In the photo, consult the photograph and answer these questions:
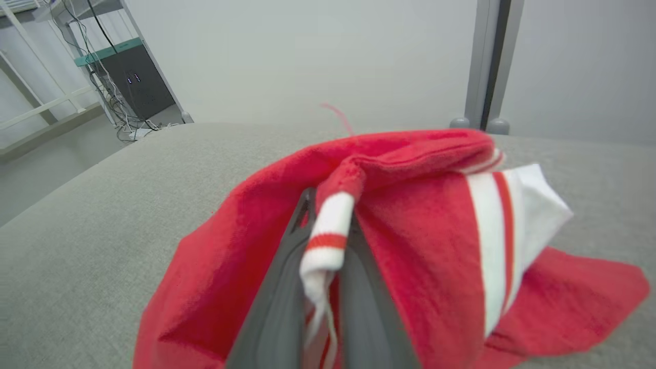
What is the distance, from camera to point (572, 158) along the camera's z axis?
0.694 ft

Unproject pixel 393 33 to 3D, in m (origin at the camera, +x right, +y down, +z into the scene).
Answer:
(0.130, -0.288, 0.482)

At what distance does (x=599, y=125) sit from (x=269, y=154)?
560 mm

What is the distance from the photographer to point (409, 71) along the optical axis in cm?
51.0

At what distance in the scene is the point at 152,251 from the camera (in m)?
0.209

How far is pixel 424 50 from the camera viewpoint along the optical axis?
0.476 m

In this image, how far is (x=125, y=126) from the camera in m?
1.886

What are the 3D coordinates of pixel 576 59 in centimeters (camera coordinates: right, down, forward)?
(39.9, -19.5, 37.9)

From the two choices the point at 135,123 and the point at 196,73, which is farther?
the point at 135,123

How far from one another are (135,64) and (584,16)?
2.390 m

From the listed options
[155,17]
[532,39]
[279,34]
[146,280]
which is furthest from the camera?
[155,17]

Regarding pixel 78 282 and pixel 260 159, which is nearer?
pixel 78 282

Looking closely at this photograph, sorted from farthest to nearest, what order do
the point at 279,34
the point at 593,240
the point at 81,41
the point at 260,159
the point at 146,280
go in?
the point at 81,41
the point at 279,34
the point at 260,159
the point at 146,280
the point at 593,240

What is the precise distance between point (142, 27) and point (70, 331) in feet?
3.190

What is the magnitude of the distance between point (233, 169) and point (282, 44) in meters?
0.449

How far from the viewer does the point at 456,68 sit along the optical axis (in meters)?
0.471

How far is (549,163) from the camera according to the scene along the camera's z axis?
210 mm

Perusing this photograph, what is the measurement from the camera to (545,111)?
0.443 metres

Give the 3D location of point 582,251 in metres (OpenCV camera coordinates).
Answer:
(0.149, 0.041, 0.139)

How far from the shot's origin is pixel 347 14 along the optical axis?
1.637 feet

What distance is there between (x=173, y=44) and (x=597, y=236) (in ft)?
3.369

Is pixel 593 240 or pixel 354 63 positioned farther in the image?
pixel 354 63

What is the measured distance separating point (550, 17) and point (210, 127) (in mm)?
589
